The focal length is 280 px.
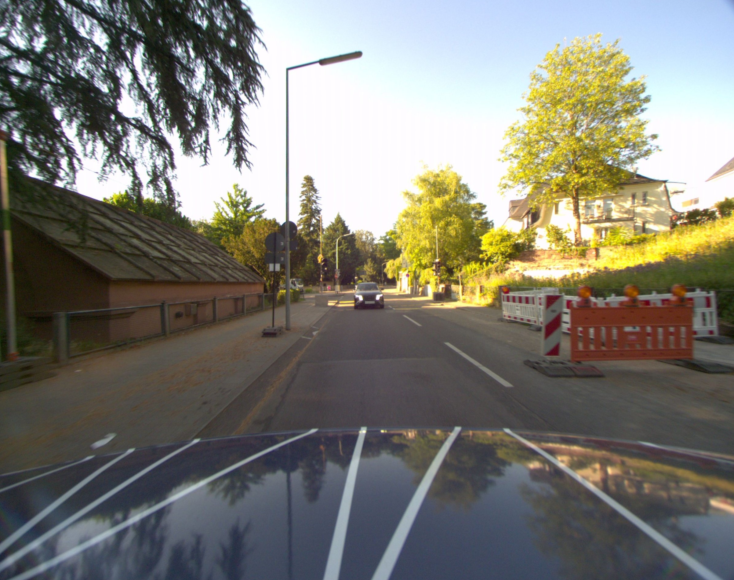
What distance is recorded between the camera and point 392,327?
1085 centimetres

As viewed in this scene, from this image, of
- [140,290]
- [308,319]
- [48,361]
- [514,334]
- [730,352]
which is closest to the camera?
[48,361]

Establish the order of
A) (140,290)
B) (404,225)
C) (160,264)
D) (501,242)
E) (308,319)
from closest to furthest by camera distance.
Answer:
(140,290), (160,264), (308,319), (501,242), (404,225)

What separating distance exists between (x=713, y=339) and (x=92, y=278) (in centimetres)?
1417

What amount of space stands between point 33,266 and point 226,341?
471 centimetres

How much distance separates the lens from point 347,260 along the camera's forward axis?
64.6 meters

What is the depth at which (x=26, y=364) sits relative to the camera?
14.4 ft

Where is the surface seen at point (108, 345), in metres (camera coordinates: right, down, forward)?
(-6.41, 1.38, 6.84)

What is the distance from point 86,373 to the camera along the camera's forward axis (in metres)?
4.94

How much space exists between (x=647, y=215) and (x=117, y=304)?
4006 cm

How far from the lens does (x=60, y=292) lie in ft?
22.0

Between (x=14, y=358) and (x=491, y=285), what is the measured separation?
63.3 ft

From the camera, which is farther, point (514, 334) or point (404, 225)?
point (404, 225)

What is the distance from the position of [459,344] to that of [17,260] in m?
11.3

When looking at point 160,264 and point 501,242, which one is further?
point 501,242

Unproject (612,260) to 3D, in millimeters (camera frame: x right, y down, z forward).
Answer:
(19453, -2336, 22175)

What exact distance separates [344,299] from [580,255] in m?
21.8

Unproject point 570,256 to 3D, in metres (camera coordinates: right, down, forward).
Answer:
(17.59, -2.93, 24.22)

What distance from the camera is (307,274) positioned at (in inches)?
2637

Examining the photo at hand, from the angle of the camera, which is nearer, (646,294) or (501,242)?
(646,294)

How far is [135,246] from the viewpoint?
32.7 ft

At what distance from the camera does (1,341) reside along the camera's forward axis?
12.4 feet

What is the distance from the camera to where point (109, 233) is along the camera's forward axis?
9.21 metres
